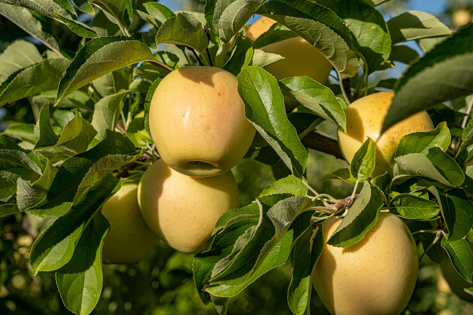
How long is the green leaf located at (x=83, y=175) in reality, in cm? 8.6 centimetres
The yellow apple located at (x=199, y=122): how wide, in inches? 3.1 inches
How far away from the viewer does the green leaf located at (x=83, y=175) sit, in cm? 38.6 centimetres
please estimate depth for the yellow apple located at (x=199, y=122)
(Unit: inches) 14.6 inches
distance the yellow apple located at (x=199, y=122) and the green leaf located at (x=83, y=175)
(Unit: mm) 93 millimetres
